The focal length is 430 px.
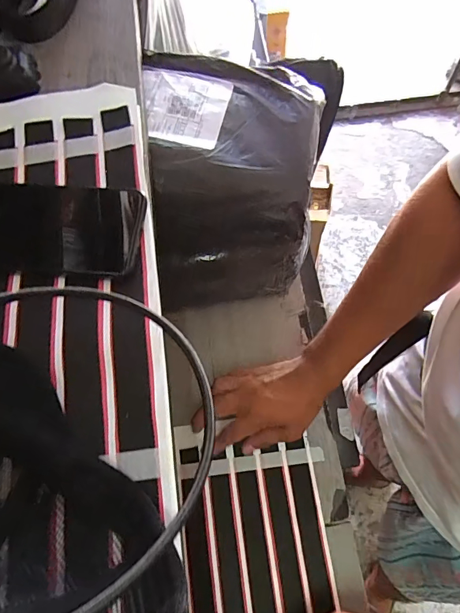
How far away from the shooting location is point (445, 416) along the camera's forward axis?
348 mm

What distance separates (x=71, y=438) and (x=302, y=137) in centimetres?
35.1

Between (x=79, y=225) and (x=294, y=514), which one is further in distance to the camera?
(x=294, y=514)

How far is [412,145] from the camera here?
1779 mm

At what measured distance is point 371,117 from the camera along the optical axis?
1.815 m

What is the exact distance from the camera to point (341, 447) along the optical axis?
1.860ft

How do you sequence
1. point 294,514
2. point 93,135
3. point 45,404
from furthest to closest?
1. point 294,514
2. point 93,135
3. point 45,404

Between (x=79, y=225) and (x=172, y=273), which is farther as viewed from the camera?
(x=172, y=273)

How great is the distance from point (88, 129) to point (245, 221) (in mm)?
166

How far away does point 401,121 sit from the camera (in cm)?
181.0

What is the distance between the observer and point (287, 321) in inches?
24.99

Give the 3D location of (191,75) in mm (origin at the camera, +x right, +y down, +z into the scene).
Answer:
(-40, -244, 479)

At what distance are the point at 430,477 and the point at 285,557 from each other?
201 millimetres

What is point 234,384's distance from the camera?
1.709ft

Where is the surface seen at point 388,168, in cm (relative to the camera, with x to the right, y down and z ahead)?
(64.1, -54.2, 173.6)

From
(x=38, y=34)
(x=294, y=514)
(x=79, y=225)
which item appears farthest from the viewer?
(x=294, y=514)

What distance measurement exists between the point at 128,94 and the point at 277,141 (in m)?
0.145

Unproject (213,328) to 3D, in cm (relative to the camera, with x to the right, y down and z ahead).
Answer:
(-2.2, 3.4, 60.1)

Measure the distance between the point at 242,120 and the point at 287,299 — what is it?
27.6 cm

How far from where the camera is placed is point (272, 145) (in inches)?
17.12

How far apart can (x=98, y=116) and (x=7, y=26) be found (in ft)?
0.545

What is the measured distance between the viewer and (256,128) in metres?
0.442

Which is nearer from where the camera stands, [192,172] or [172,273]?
[192,172]
